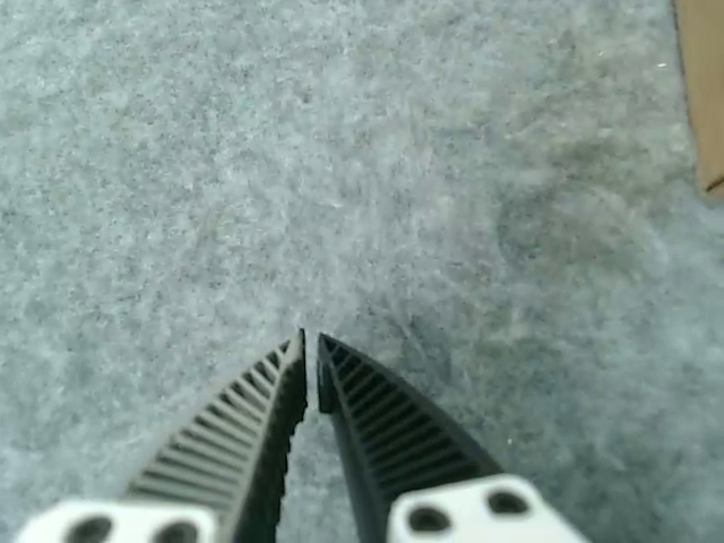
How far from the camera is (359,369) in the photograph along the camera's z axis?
0.373 ft

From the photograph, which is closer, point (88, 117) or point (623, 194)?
point (623, 194)

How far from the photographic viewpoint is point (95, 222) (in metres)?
0.173

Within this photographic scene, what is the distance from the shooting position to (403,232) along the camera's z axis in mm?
163

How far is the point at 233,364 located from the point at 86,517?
8.6 centimetres

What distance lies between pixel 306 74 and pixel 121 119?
68 mm

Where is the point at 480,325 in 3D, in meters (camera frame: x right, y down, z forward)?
(0.036, 0.016, 0.153)

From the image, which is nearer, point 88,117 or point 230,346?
point 230,346

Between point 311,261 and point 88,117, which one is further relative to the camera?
point 88,117

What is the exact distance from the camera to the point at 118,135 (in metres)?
0.181

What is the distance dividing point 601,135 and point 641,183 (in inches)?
0.80

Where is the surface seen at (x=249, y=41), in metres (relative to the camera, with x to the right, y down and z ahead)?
(-0.041, -0.085, 0.188)

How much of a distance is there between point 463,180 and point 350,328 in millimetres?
60

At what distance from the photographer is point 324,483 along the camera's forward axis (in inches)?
5.67

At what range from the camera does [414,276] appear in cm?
15.8

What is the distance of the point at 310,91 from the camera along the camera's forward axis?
180 millimetres

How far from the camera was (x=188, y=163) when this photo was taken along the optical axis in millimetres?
176

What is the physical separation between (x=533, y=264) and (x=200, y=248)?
10.6cm

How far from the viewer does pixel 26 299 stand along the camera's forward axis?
168mm

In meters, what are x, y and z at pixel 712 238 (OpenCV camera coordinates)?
(0.106, -0.010, 0.154)

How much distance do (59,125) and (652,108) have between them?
20.4cm
